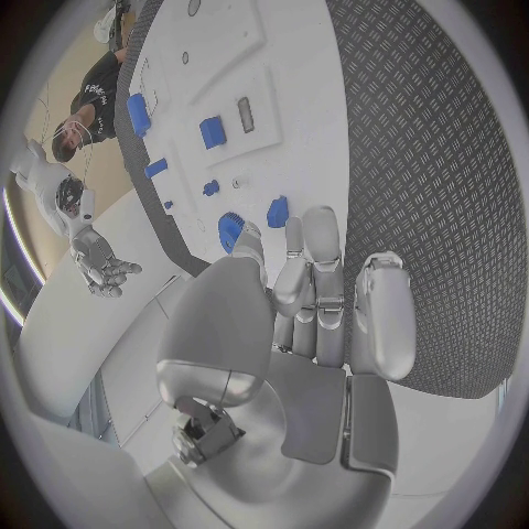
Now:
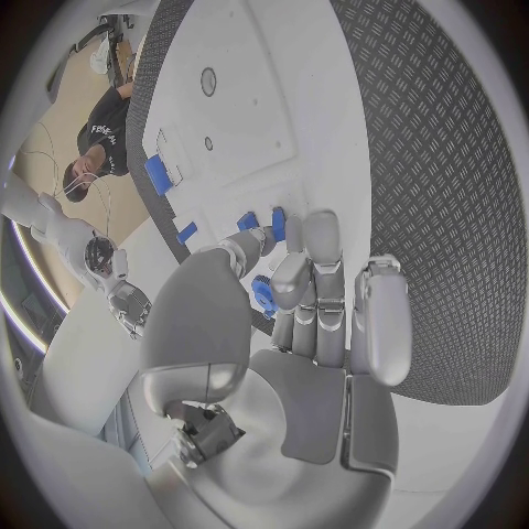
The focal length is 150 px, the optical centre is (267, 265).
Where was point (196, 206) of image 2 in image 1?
[169, 140]
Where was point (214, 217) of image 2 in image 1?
[184, 147]
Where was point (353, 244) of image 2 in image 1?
[330, 136]
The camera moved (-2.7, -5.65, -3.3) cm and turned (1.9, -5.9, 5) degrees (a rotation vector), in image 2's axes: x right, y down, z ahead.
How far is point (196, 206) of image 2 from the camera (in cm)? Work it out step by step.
Same point in image 1: (169, 140)
Lens distortion: too large to triangulate
Depth by eye ~ 22.2 cm
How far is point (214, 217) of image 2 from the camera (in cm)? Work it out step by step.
Same point in image 1: (184, 147)
Lens distortion: too large to triangulate
Depth by eye ~ 20.9 cm
